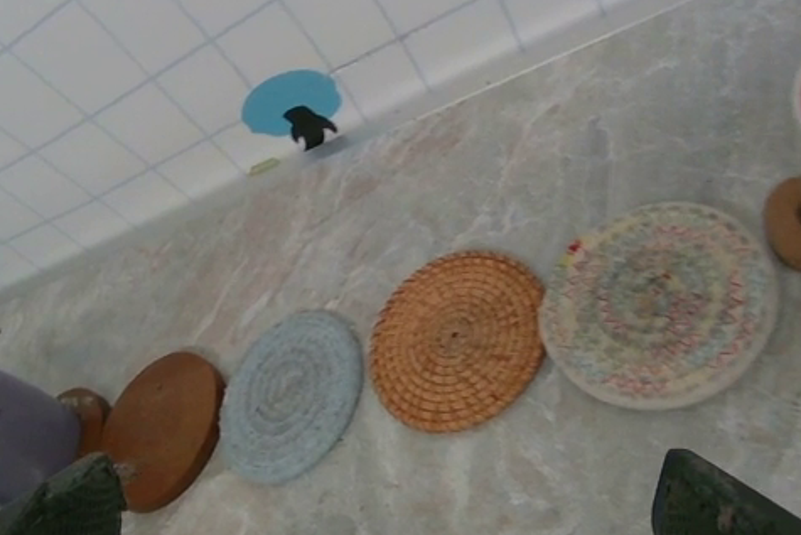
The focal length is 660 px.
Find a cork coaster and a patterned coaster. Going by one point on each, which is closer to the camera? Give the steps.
Cork coaster: pixel (456, 340), depth ~ 35.8 cm
Patterned coaster: pixel (658, 313), depth ~ 30.3 cm
Comparison: 30.3 < 35.8
Closer: patterned coaster
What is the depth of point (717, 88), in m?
0.36
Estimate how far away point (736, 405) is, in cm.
27.1
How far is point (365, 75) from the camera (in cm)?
52.1
